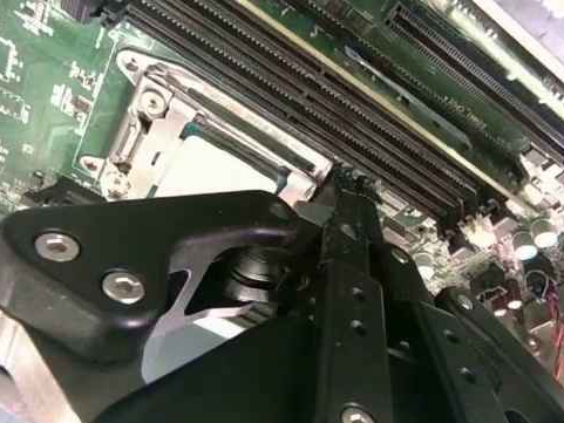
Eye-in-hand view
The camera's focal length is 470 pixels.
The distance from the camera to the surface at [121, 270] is 0.074 m.
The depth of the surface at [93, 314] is 0.066 m.
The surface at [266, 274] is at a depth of 0.111 m.
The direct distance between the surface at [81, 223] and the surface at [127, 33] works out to 0.099 m.
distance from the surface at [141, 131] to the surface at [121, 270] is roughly 0.111 m
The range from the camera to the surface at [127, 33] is 0.156 m.
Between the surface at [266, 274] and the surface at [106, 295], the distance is 0.047 m.
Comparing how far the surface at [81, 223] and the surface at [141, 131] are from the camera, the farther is the surface at [141, 131].
